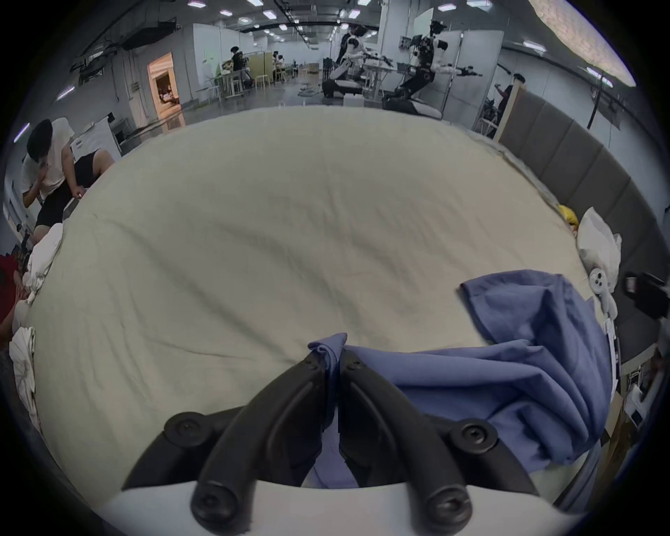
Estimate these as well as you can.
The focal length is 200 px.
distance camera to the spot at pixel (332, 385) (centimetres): 9
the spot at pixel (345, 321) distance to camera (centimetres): 16
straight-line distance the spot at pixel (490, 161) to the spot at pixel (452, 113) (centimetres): 267
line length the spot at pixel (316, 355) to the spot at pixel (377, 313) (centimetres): 9
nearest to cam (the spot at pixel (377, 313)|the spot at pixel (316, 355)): spot at pixel (316, 355)
